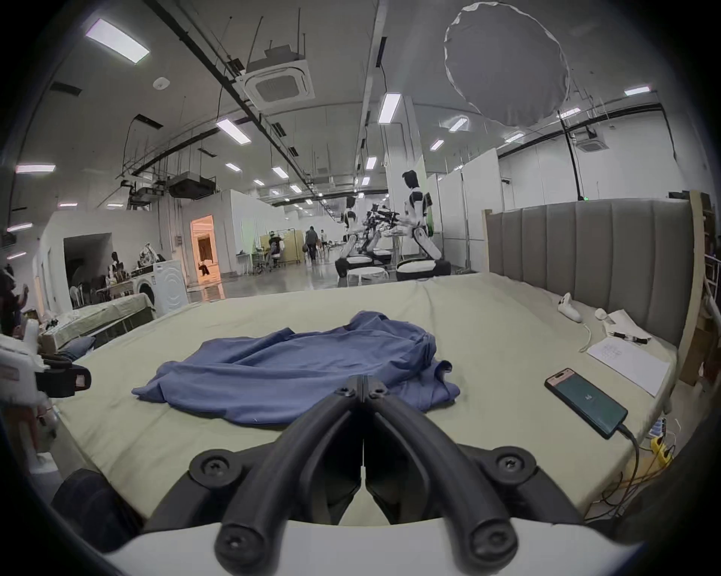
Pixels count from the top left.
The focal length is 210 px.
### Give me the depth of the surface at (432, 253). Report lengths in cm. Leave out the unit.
268.0

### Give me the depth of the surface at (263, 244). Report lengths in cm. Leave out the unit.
753.7

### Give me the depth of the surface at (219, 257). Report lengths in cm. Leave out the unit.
650.1

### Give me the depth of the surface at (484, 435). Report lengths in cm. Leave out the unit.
20.0

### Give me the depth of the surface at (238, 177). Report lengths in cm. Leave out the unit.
730.8

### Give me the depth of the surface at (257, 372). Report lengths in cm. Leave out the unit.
35.6

